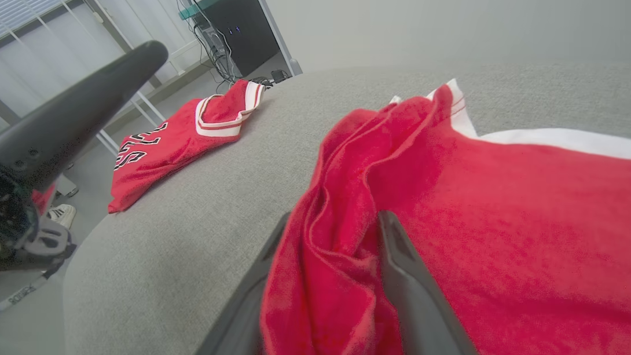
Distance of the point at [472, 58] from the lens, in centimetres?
60.7 cm
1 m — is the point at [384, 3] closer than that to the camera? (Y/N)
Y
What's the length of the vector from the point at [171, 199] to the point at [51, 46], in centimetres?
239.1 cm
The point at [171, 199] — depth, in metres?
0.335 m
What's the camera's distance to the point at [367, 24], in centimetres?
74.7 cm
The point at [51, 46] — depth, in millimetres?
1921 mm
